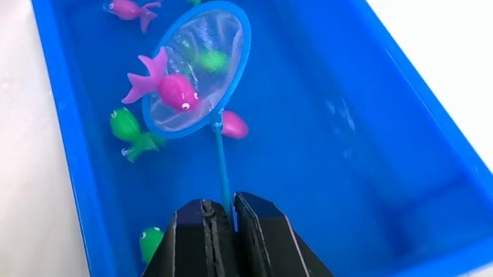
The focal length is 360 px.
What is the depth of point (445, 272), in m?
0.147
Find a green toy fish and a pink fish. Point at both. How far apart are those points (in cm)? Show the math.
Green toy fish: pixel (124, 125), depth ≈ 22.0 cm
Pink fish: pixel (120, 6), depth ≈ 25.7 cm
Offset in the image plane ≈ 9.2 cm
Depth offset = 25.7 − 22.0 = 3.7 cm
Straight-line distance = √(offset in the image plane² + depth offset²) = √(9.2² + 3.7²) = 9.9 cm
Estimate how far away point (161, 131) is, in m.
0.193
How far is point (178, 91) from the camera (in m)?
0.191
